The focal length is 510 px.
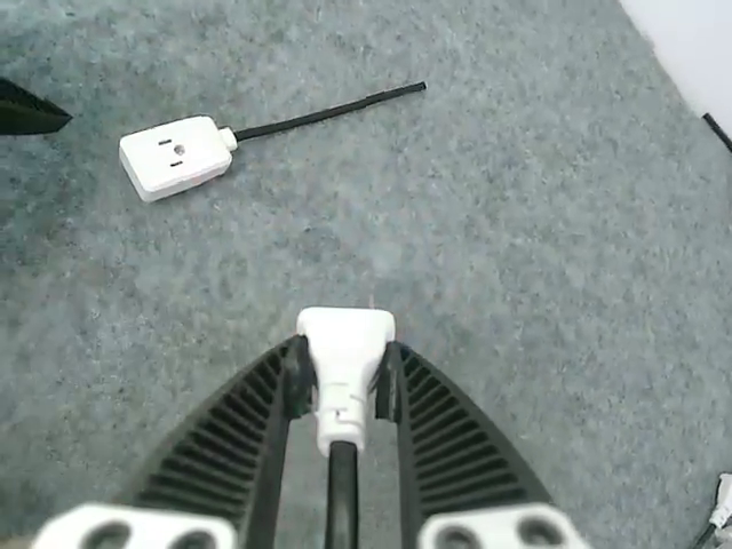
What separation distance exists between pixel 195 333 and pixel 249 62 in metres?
0.157

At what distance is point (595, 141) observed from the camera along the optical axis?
38.7 cm

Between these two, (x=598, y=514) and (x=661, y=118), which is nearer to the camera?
(x=598, y=514)

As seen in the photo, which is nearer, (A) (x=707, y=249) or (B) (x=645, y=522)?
(B) (x=645, y=522)

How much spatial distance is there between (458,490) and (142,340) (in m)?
0.216

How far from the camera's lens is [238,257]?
28.0cm

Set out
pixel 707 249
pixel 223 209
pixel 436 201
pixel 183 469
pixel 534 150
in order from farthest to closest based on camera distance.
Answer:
pixel 707 249 → pixel 534 150 → pixel 436 201 → pixel 223 209 → pixel 183 469

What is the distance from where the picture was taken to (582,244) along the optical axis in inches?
14.49

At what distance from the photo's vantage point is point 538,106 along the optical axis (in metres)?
0.372

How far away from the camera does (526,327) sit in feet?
1.117

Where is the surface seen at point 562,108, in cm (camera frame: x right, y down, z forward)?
(13.5, -12.3, 38.0)

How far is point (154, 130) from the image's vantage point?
0.255 m

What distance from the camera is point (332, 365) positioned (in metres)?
0.130

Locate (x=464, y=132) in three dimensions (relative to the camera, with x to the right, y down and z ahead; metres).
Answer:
(0.058, -0.096, 0.345)

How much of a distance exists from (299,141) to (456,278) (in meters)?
0.128

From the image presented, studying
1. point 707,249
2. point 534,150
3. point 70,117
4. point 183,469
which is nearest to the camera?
point 183,469

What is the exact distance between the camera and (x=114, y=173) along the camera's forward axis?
0.265 meters

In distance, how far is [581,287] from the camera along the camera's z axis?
362 millimetres

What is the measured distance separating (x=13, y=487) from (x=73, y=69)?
0.205m

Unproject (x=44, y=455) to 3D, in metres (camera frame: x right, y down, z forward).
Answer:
(-0.153, 0.083, 0.237)

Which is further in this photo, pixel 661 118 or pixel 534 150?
pixel 661 118

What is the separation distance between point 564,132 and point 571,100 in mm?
28

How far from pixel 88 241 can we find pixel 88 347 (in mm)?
52
